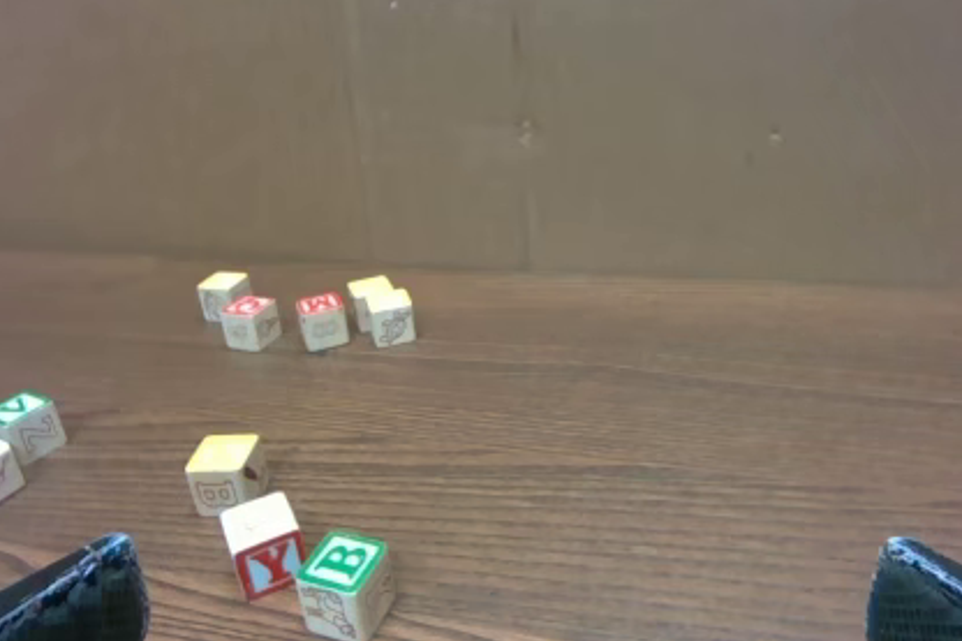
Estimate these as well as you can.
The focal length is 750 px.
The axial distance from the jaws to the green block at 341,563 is 16.9 centimeters.
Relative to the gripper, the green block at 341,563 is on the left.
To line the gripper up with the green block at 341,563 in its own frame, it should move 6.9 centimeters to the left and 16.0 centimeters down.
